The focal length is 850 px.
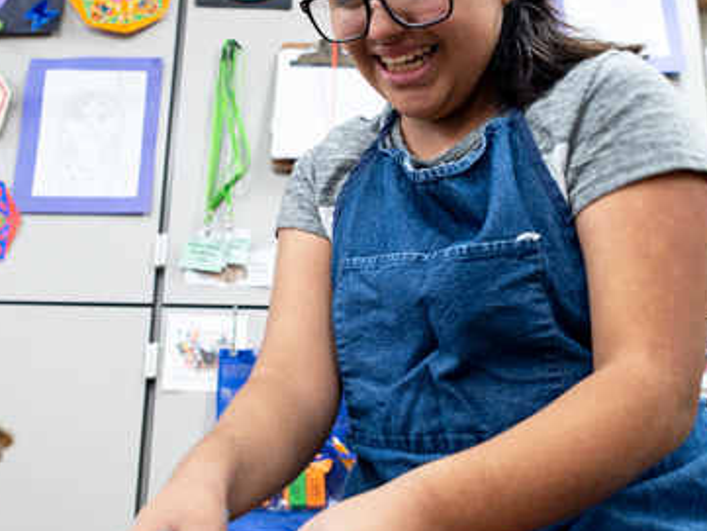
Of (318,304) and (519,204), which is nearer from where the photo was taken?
(519,204)

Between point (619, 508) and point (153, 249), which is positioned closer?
point (619, 508)

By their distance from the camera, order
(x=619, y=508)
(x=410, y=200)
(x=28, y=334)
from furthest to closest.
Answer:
1. (x=28, y=334)
2. (x=410, y=200)
3. (x=619, y=508)

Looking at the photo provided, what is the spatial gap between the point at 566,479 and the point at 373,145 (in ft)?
1.61

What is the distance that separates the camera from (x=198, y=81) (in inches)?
74.4

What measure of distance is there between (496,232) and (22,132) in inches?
56.7

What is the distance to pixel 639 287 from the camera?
64 cm

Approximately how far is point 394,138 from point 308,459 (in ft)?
1.17

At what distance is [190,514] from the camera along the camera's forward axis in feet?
2.02

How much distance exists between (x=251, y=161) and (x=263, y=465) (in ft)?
3.73

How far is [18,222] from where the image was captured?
71.3 inches

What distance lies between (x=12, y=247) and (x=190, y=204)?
1.22 ft

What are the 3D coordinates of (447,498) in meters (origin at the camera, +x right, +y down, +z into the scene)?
(0.06, 0.14, 0.53)

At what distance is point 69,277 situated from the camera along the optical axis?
178 cm

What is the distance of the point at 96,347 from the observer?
1.73 meters

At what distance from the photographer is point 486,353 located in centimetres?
72

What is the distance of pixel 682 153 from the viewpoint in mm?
669

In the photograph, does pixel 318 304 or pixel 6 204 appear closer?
pixel 318 304

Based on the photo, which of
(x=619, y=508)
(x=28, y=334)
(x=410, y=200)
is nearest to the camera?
(x=619, y=508)

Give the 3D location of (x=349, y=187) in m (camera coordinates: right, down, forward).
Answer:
(0.00, -0.09, 0.93)

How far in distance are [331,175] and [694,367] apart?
471mm

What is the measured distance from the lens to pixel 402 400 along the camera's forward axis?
756 millimetres

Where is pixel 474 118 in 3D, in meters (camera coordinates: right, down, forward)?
(0.13, -0.15, 0.88)
